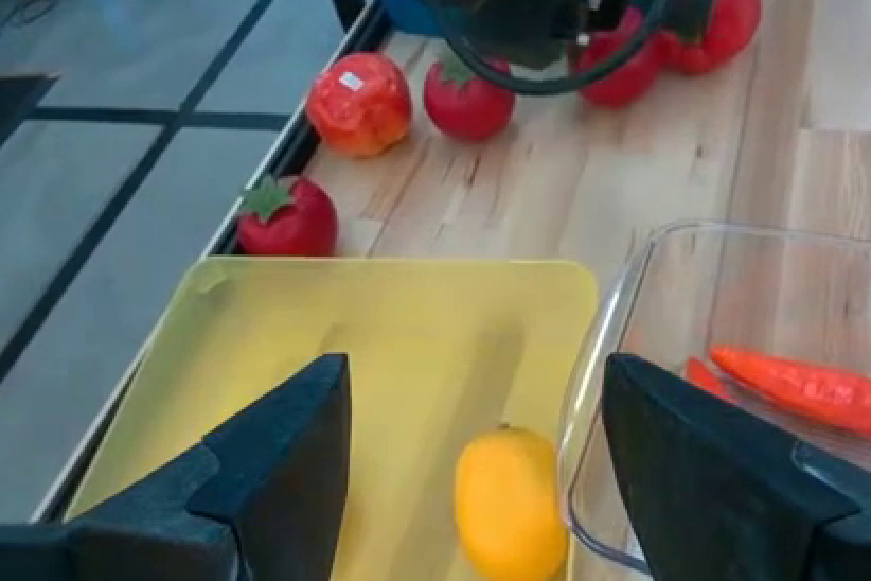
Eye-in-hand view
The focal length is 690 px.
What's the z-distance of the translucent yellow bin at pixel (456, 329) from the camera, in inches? About 16.8 inches.
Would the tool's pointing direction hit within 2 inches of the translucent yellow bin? No.
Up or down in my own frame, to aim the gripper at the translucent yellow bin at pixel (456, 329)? Down.
